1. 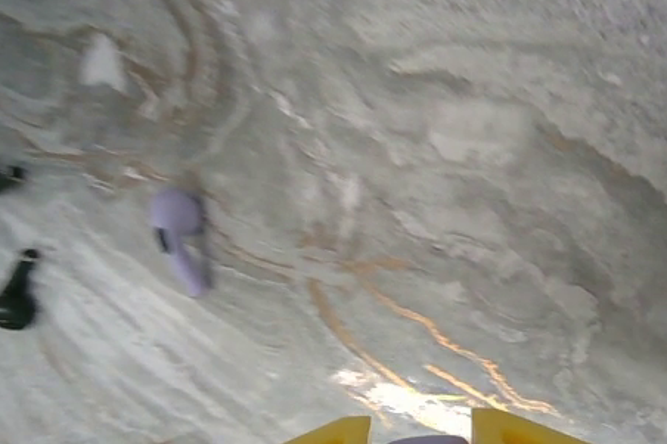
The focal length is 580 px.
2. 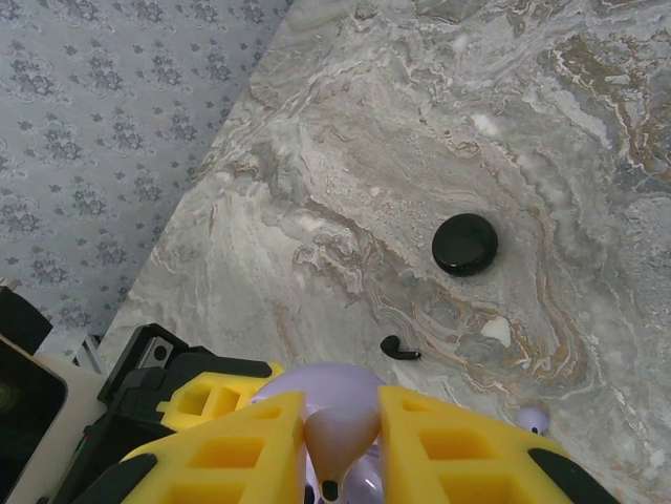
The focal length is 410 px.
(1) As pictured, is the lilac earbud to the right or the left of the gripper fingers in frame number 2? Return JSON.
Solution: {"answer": "right"}
